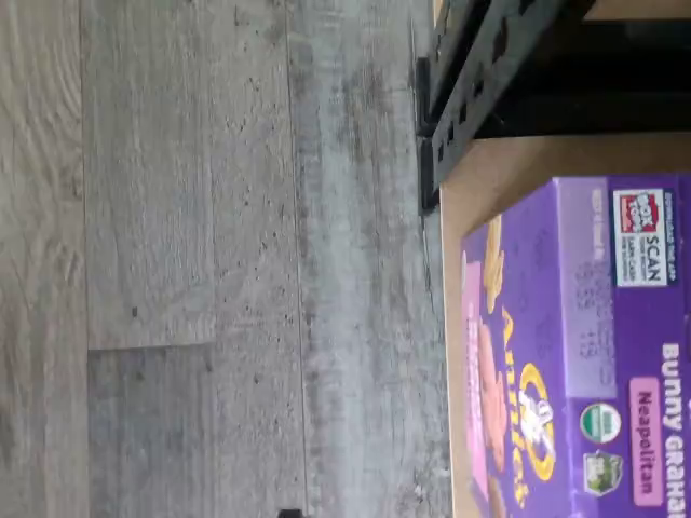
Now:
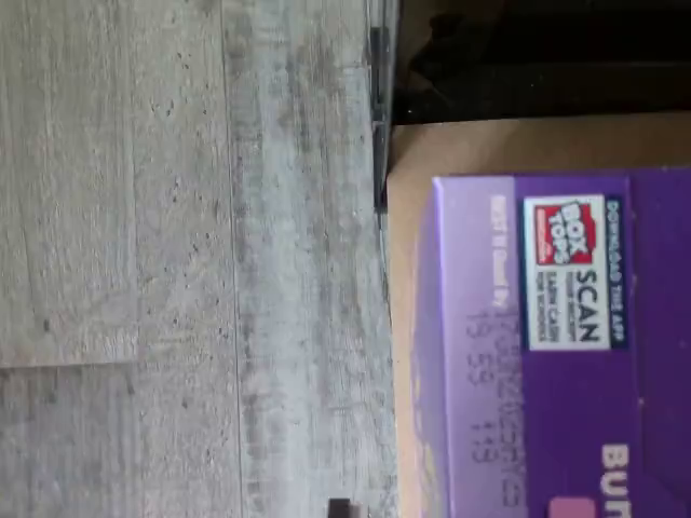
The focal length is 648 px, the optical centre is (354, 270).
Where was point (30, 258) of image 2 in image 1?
[121, 254]
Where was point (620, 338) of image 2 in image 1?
[673, 278]
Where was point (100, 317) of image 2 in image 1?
[183, 305]
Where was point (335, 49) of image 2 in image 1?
[384, 75]
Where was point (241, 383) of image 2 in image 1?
[304, 362]
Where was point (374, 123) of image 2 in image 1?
[420, 138]
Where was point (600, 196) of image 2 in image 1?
[661, 189]
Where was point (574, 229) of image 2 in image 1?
[645, 210]
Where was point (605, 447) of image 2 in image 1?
[664, 345]
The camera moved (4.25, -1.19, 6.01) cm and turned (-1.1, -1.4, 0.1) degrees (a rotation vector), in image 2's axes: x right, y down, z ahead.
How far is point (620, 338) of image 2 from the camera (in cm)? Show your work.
Match in image 1: (673, 278)
Lens distortion: small
Corrected for the turn = (673, 278) rotated by (1.1, 1.4, -0.1) degrees = (693, 265)
Parallax in x = 693 - 620 = 73 px
Pixels from centre = 693 - 354 = 339 px
Depth = (focal length * move right - pixels from centre * move ahead) / parallax = (648 * 4.25 - 339 * 6.01) / 73 = (2754 - 2037.39) / 73 = 716.61 / 73 = 9.8 cm
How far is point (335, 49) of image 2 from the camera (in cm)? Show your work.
Match in image 1: (384, 75)
Lens distortion: small
Corrected for the turn = (384, 75) rotated by (1.1, 1.4, -0.1) degrees = (400, 61)
Parallax in x = 400 - 335 = 65 px
Pixels from centre = 400 - 354 = 46 px
Depth = (focal length * move right - pixels from centre * move ahead) / parallax = (648 * 4.25 - 46 * 6.01) / 65 = (2754 - 276.46) / 65 = 2477.54 / 65 = 38.1 cm
